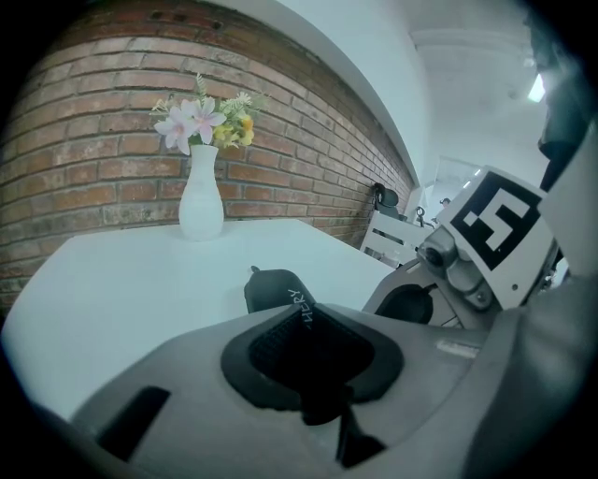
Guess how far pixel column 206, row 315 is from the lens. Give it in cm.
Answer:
I'd estimate 13.6 centimeters.
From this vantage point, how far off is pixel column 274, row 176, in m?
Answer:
About 0.480 meters from the camera.
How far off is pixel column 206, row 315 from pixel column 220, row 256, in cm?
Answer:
~13.5 centimeters
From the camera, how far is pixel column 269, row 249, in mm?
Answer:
321 millimeters.
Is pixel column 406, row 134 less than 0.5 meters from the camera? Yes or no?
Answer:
No
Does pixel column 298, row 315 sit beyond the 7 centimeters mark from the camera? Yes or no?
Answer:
Yes
